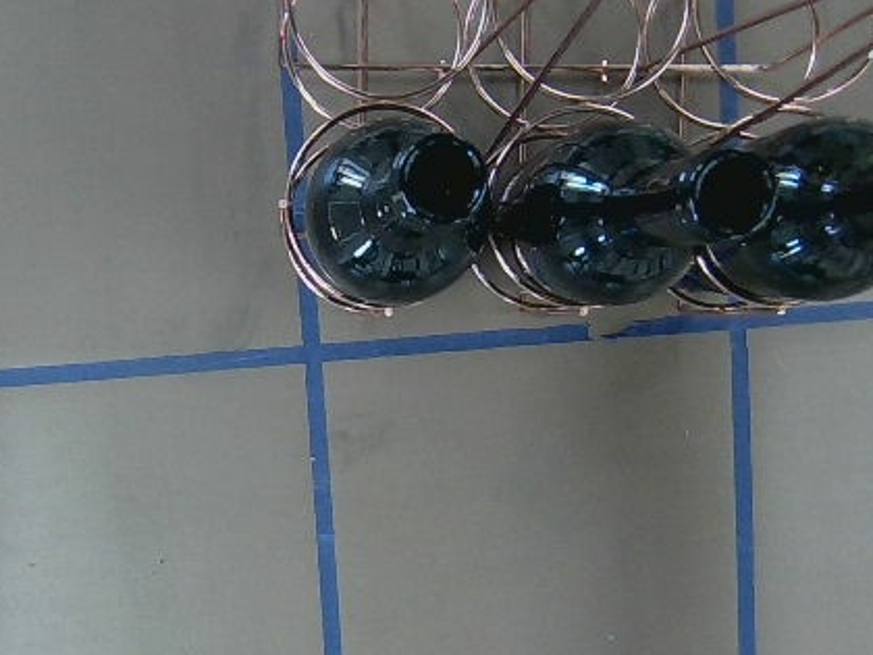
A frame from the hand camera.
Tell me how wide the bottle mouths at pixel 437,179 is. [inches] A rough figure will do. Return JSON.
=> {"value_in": 1}
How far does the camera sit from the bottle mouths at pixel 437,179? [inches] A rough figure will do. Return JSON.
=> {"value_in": 13}
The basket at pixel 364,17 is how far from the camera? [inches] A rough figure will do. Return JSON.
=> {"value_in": 20}
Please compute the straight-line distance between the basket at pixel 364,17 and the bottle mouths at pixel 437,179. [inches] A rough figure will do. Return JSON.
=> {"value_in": 9}
